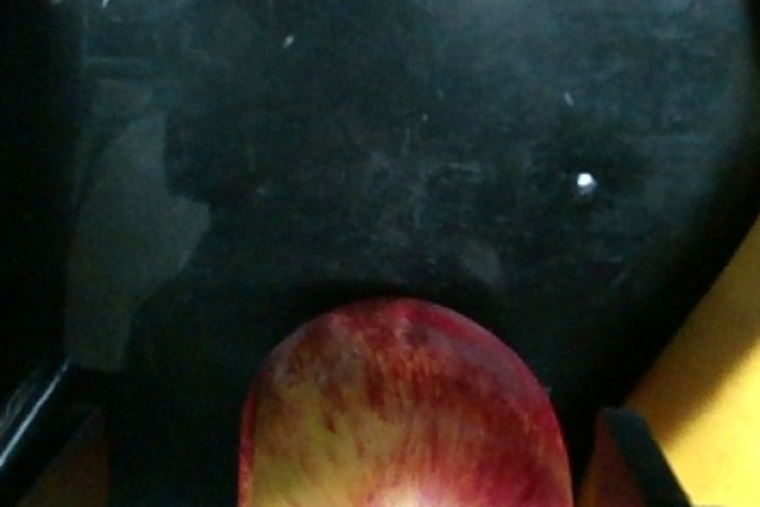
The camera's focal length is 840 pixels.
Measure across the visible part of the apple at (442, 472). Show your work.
Physical size ≈ 6.2 cm
Endpoints: (239, 472), (570, 472)
Apparent size = 570 − 239 = 331 px
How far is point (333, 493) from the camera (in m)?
0.14
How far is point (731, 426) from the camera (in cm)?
17.4
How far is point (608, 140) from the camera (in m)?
0.19
